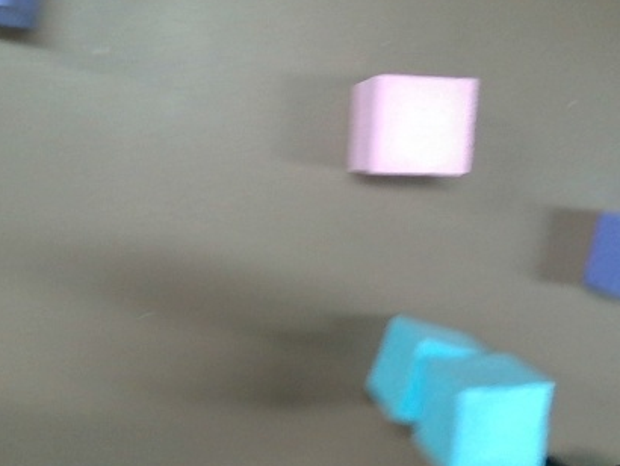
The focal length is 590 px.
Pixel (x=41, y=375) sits 40.4cm from the camera.
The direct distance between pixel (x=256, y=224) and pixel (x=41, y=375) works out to 18.8cm.
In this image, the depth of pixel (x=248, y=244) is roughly 42.1cm.
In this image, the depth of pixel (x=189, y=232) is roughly 41.1cm.
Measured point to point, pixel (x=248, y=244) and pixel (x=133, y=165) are 9.6cm apart.
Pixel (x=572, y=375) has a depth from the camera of 48.7cm.
